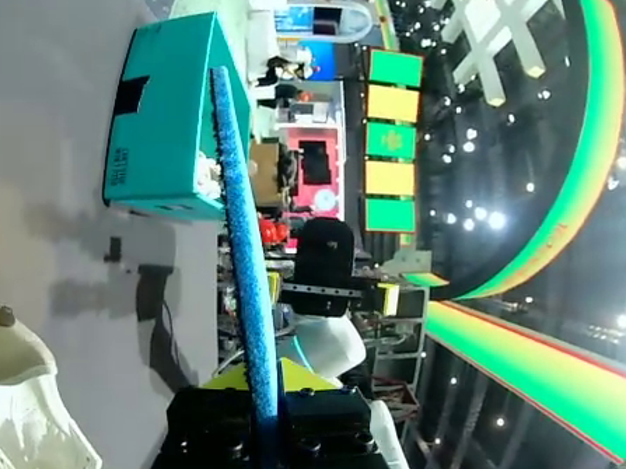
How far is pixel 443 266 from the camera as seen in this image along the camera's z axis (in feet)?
21.29

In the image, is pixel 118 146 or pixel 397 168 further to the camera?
pixel 397 168

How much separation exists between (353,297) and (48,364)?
0.29 m

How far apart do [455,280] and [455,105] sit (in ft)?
12.94

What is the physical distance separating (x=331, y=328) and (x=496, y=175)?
5.92m

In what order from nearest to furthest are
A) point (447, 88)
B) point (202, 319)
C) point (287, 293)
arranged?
point (287, 293)
point (202, 319)
point (447, 88)

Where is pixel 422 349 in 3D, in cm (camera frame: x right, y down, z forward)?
(100.9, 101.3, 241.0)

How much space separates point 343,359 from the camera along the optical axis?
45.9 cm

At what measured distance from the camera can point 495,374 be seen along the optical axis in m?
3.85

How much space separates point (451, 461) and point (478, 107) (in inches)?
297.69

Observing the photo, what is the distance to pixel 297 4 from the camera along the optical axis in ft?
14.49

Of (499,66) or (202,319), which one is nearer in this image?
(202,319)

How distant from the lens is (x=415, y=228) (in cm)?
694.9

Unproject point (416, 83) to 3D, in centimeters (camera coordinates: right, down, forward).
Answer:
(271.8, -386.7, 656.4)

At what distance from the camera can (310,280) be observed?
12.83 inches

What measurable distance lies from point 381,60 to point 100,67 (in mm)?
7373

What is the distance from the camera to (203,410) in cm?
6.7

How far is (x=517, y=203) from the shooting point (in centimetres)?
447.2

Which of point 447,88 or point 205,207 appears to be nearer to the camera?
point 205,207

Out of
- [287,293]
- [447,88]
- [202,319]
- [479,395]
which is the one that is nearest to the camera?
[287,293]

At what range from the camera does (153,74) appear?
33.2cm

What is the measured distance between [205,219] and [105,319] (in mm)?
344

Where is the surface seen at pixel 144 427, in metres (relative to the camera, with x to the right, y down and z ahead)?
(-0.292, 0.343, 0.381)
